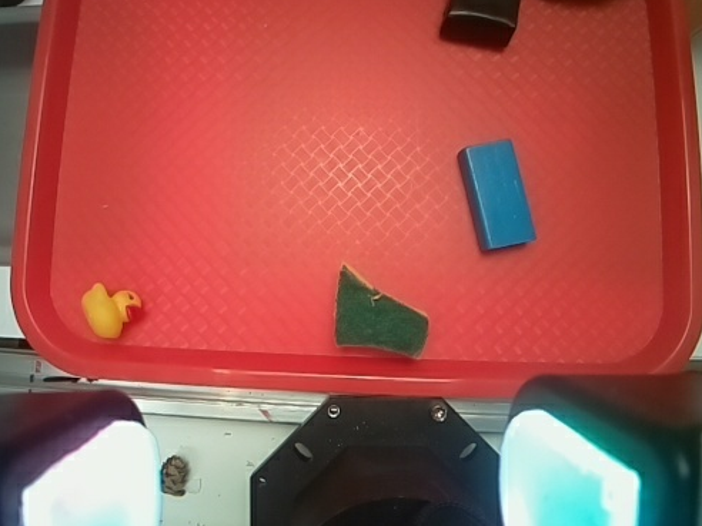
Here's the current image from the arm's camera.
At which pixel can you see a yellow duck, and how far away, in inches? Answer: <107, 312>, 10 in
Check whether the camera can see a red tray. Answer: Yes.
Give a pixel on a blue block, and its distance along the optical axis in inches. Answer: <497, 194>, 11 in
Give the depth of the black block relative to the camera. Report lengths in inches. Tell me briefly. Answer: 12 in or so.
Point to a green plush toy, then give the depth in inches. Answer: I'd need a view that shows the green plush toy, and this one doesn't.
